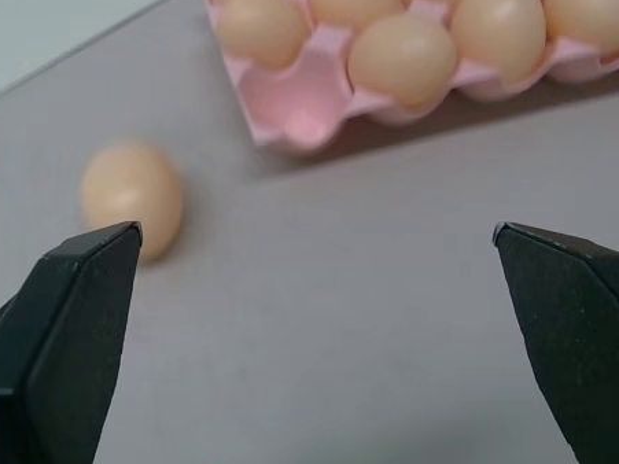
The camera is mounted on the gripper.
Is the gap between the camera and the spot at 448,132 smaller than 100 mm? -> No.
The spot at 526,4 from the spot at 304,131, distance, in mm? Number only. -> 103
What distance separates the spot at 448,50 from the camera, in mm? Number only. -> 215
What's the depth of the spot at 279,282 in this frame, in mm? Number only. -> 195
